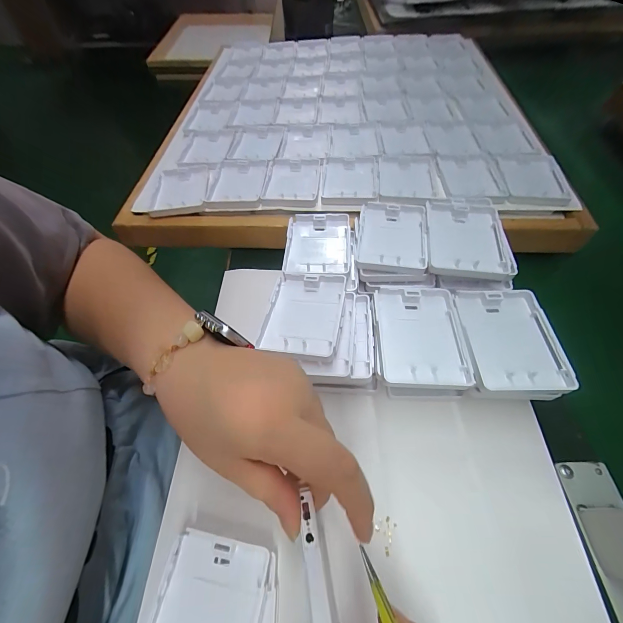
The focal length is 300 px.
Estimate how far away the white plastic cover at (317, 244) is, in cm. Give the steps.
Opposite edges: (284, 252), (352, 252)
Actual span ≈ 7.1 cm
Span in pixels = 352 - 284 = 68 px
Distance from the camera = focal length · actual span / span in pixels = 300 · 7.1 / 68 = 31.3 cm
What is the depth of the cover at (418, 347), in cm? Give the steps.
Opposite edges: (424, 288), (424, 393)
Actual span ≈ 8.5 cm
Span in pixels = 393 - 288 = 105 px
Distance from the camera = focal length · actual span / span in pixels = 300 · 8.5 / 105 = 24.3 cm
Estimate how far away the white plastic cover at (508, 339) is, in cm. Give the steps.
Opposite edges: (455, 293), (578, 388)
Actual span ≈ 12.3 cm
Span in pixels = √((578 - 455)² + (388 - 293)²) = 155 px
Distance from the camera = focal length · actual span / span in pixels = 300 · 12.3 / 155 = 23.8 cm
